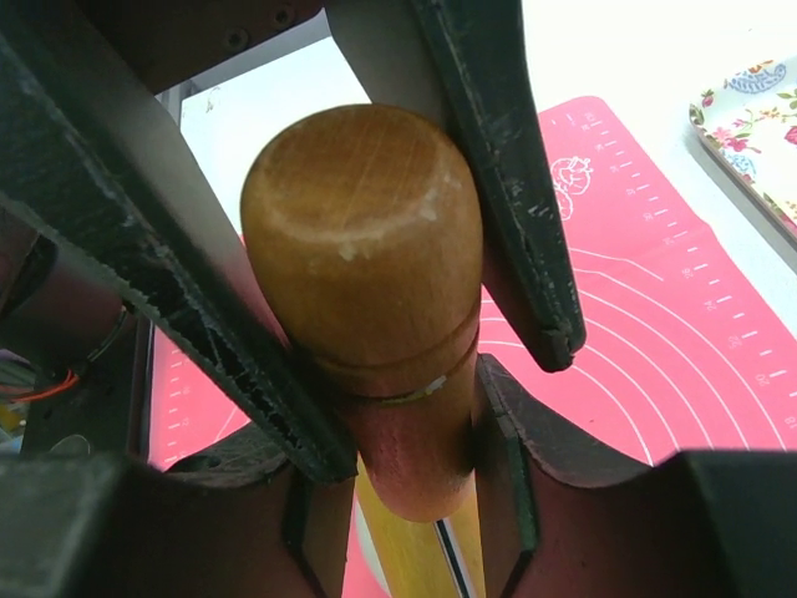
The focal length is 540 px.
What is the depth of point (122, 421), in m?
0.284
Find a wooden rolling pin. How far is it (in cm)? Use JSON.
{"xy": [359, 199], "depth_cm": 5.5}
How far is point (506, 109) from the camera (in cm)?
6.1
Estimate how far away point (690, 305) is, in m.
0.242
